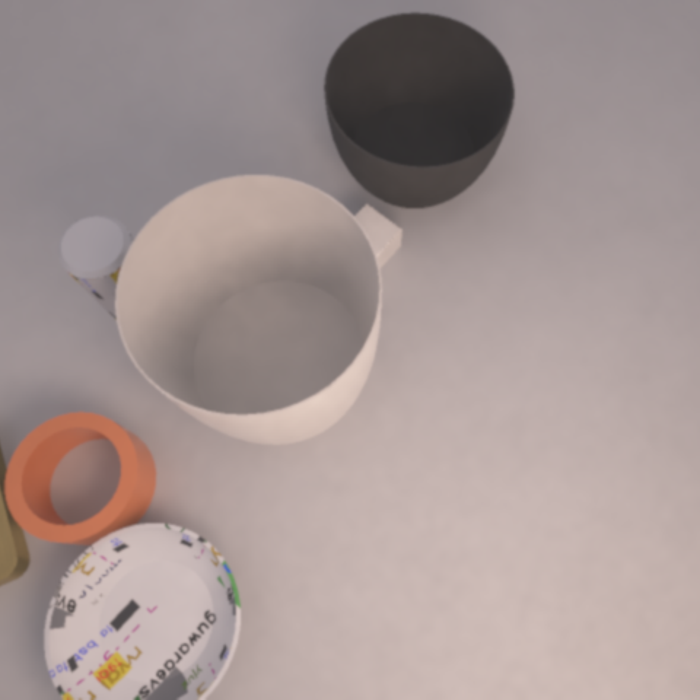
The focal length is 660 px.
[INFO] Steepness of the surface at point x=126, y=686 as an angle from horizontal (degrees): 38
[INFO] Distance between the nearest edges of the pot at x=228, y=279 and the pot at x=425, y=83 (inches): 3.1
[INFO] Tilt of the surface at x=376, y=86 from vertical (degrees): 19
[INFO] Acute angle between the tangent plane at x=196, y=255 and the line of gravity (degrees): 4
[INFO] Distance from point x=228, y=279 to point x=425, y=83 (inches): 11.4
